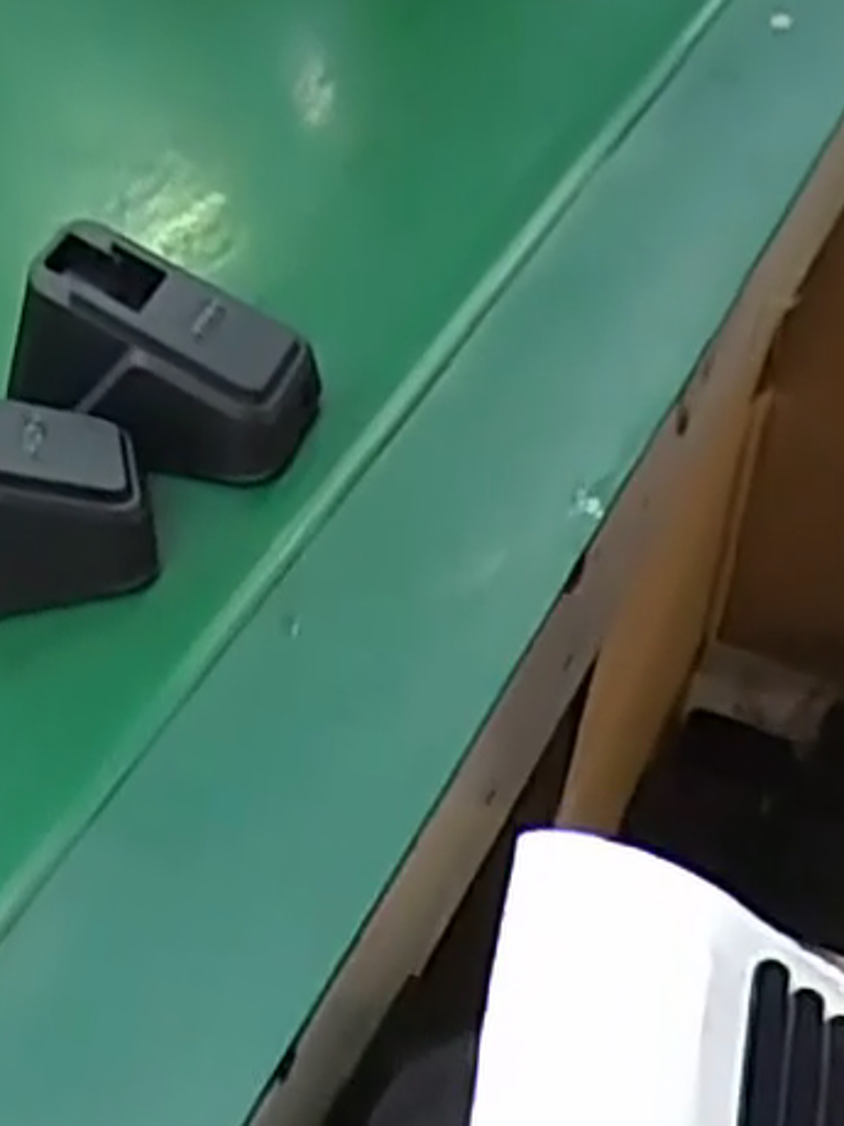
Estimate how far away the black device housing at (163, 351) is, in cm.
35.1
